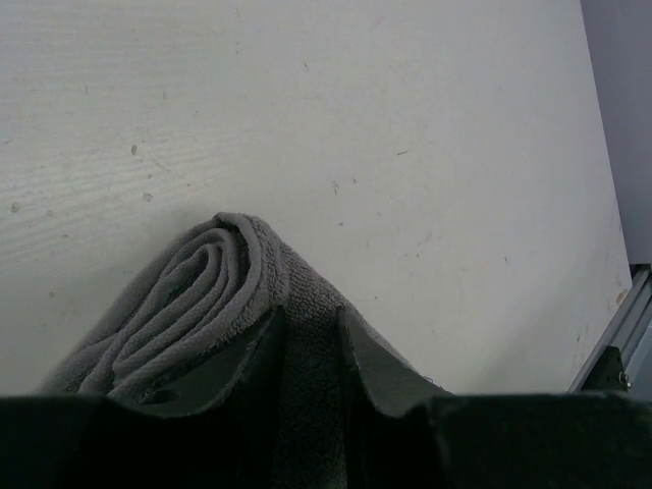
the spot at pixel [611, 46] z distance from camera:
50.8 centimeters
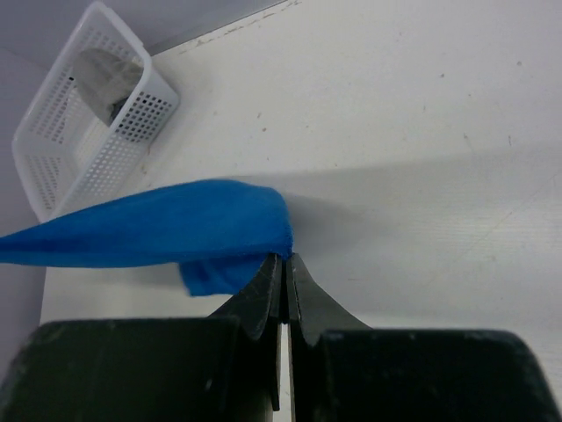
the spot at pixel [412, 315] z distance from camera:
38.0 centimeters
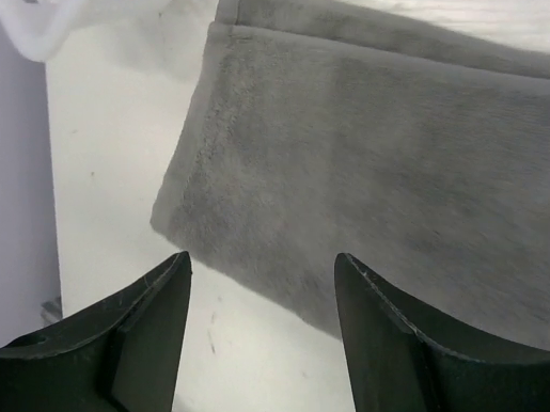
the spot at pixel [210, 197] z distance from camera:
29.7 centimeters
